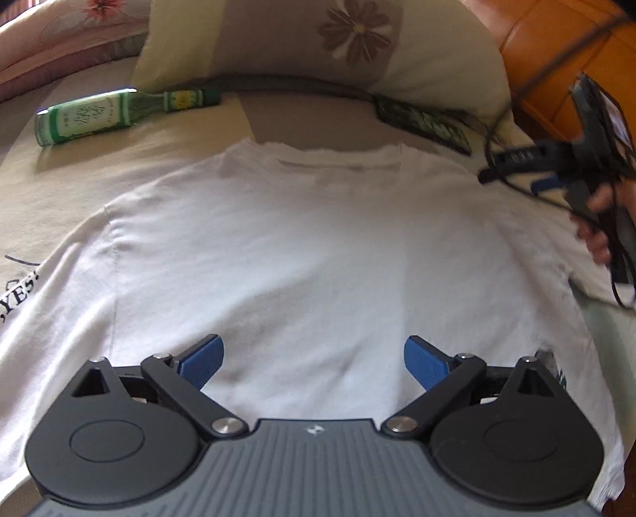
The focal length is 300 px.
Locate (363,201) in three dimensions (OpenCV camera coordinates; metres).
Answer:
(0.043, -0.059, 0.255)

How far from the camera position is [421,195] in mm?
281

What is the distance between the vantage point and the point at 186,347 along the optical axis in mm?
157

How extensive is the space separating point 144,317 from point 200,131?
211 millimetres

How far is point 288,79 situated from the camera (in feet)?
1.15

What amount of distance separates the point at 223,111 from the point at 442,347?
13.11 inches

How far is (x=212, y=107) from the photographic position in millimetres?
305

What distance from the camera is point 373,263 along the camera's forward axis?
8.60 inches

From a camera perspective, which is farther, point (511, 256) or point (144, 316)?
point (511, 256)

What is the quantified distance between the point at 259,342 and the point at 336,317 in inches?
2.05

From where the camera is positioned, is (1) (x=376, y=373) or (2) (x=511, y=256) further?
(2) (x=511, y=256)

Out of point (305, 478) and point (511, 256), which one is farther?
point (511, 256)

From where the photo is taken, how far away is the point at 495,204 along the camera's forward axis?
0.31 metres

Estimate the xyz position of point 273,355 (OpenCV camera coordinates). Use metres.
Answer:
(-0.025, 0.051, 0.169)

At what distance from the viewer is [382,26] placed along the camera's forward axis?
0.976 feet

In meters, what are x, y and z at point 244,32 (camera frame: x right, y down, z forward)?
(-0.086, -0.287, 0.268)

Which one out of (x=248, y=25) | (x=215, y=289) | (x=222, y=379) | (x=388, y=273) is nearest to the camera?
(x=222, y=379)

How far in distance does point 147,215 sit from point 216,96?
19.6 cm

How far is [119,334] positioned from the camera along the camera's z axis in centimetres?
15.2

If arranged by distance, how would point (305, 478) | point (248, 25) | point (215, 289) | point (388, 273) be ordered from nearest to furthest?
1. point (305, 478)
2. point (215, 289)
3. point (388, 273)
4. point (248, 25)

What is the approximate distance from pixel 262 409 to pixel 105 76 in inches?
22.38

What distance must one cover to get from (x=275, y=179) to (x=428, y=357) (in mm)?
195

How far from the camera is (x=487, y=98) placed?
1.286ft
